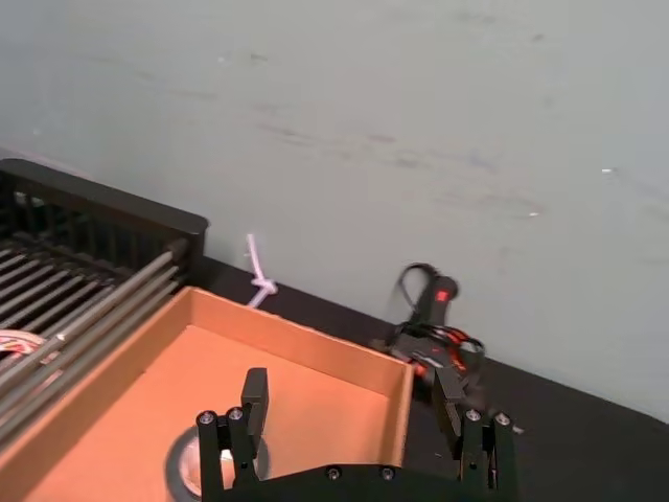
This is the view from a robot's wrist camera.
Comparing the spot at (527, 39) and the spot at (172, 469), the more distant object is the spot at (527, 39).
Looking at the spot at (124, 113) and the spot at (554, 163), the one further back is the spot at (124, 113).
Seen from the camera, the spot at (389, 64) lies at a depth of 33.3 centimetres.
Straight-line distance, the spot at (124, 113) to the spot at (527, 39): 38.5 centimetres.
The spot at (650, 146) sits 30.8 centimetres from the camera.
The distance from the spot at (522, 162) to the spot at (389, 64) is 13.6 centimetres.
